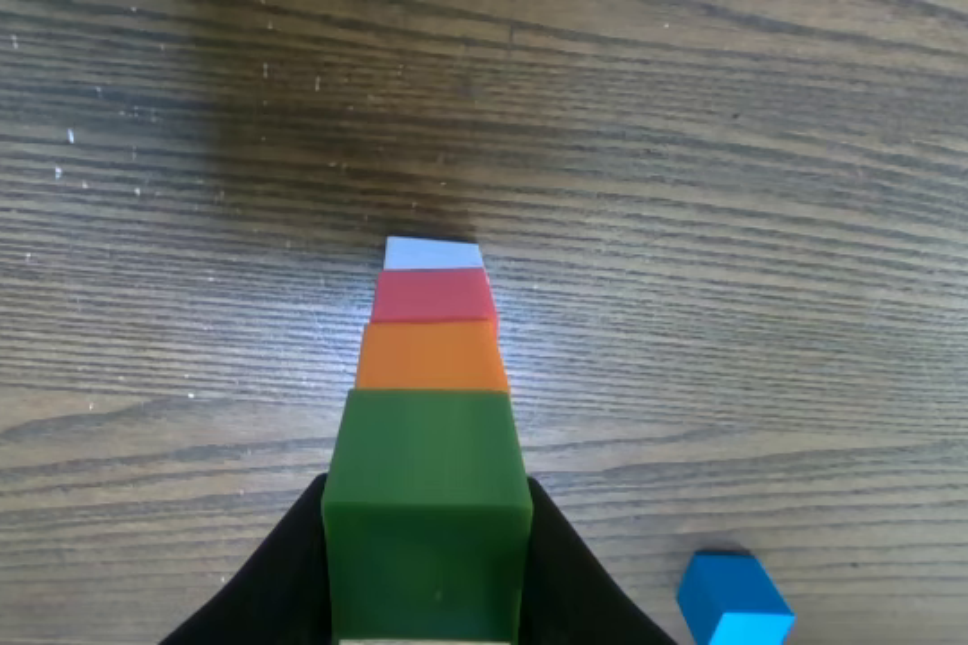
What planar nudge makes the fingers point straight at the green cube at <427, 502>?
0.001 metres to the right; 0.017 metres up
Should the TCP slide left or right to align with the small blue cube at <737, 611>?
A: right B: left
A
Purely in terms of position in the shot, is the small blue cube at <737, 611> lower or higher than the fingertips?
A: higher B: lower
B
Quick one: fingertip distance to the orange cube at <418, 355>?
0.027 metres
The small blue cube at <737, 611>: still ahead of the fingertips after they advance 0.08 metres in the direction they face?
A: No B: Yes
A
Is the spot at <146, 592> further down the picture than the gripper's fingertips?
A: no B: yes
B
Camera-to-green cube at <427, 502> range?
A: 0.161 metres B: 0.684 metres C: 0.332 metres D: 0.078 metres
D
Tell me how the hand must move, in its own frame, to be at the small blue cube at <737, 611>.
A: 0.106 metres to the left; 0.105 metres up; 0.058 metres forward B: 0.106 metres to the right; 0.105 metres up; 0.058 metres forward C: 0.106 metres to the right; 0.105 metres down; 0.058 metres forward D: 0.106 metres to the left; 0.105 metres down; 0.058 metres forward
C
